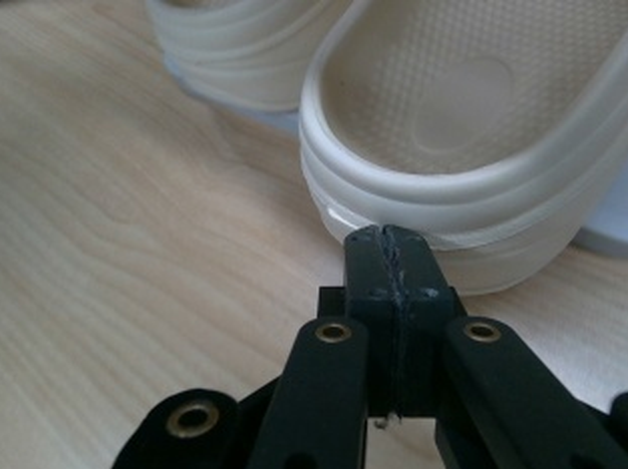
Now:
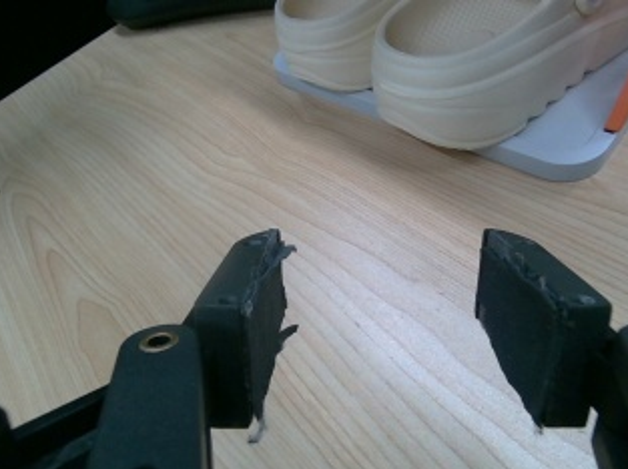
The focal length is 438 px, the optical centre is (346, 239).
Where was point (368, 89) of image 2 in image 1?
hidden
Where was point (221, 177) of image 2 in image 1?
[109, 261]
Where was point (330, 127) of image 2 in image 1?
[262, 165]
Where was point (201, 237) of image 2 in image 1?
[88, 376]
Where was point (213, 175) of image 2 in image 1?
[96, 258]
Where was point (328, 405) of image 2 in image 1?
out of view
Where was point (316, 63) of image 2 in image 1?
[223, 76]
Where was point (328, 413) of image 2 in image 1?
out of view
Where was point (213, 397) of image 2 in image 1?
on the gripper
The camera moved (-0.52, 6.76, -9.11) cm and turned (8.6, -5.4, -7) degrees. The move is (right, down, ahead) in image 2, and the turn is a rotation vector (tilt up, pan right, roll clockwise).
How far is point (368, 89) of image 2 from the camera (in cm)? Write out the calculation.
Match in image 1: hidden, so can't triangulate
Depth ≈ 28.4 cm
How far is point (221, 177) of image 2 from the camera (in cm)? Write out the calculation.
Match in image 1: (109, 261)
Lens distortion: small
Without the rotation = (109, 261) rotated by (-8.6, 5.4, 7) degrees = (152, 299)
Disparity in y = 299 - 177 = 122 px
Pixels from centre = 299 - 239 = 60 px
Depth = (focal length * move down - pixels from centre * move ahead) / disparity = (438 * 6.76 - 60 * (-9.11)) / 122 = (2960.88 - (-546.6)) / 122 = 3507.48 / 122 = 28.7 cm
